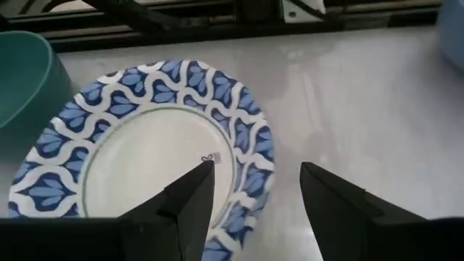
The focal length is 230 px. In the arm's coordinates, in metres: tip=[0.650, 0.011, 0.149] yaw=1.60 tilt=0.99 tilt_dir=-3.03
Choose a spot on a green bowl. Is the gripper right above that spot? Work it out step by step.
Green bowl: at (22, 51)
Going straight down, the gripper lands at: (261, 204)
Gap right in the picture ≈ -0.254 m
Gap up in the picture ≈ 0.173 m
Picture right, in the arm's axes = (cos(yaw), sin(yaw)) = (cos(1.60), sin(1.60)) = (-0.029, 1.000)
Picture up, in the arm's axes = (-sin(yaw), cos(yaw)) = (-1.000, -0.029)
Move = gap right · picture right + gap up · picture up = -0.254 · (-0.029, 1.000) + 0.173 · (-1.000, -0.029) = (-0.166, -0.259) m
Goal = tip + move = (0.650, 0.011) + (-0.166, -0.259) = (0.484, -0.248) m
Length of the move = √((-0.166)² + (-0.259)²) = 0.308 m
Lined up (within 0.02 m)? 0.308 ≥ 0.02, so no
